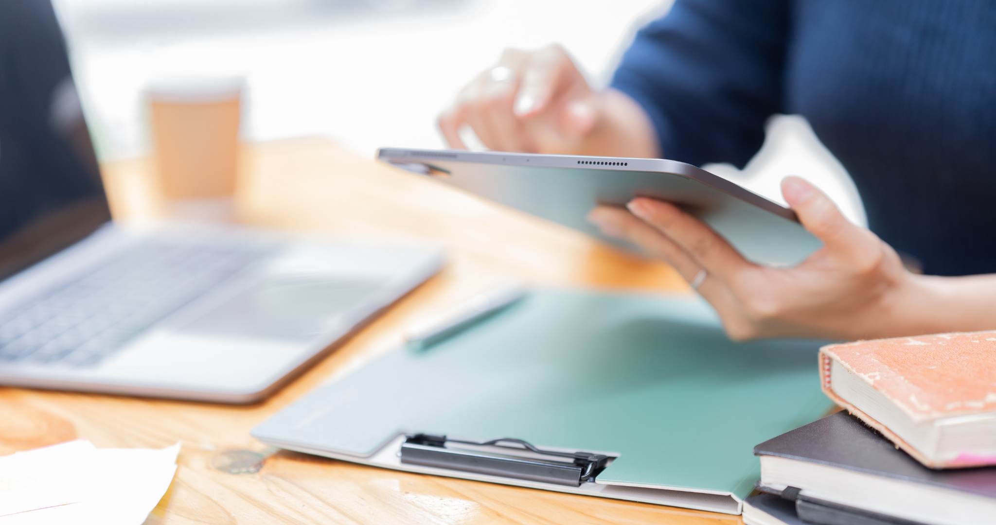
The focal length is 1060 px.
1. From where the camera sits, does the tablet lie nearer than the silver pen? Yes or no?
Yes.
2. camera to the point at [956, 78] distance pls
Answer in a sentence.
Seen from the camera, the point at [956, 78] lies at a depth of 620 millimetres.
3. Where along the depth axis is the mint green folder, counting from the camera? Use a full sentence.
The distance between the camera and the mint green folder comes out to 504 millimetres.
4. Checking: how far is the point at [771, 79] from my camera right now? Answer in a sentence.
Looking through the camera, the point at [771, 79] is about 832 millimetres away.
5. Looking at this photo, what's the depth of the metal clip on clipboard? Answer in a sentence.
The scene depth at the metal clip on clipboard is 446 millimetres.
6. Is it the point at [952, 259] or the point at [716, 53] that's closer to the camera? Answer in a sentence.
Of the two, the point at [952, 259] and the point at [716, 53], the one nearest the camera is the point at [952, 259].
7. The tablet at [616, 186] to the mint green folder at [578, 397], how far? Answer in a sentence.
The 3D distance between the tablet at [616, 186] and the mint green folder at [578, 397] comes to 106 millimetres.
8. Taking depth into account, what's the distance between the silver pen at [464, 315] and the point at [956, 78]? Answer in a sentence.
From the silver pen at [464, 315] to the point at [956, 78] it is 318 millimetres.
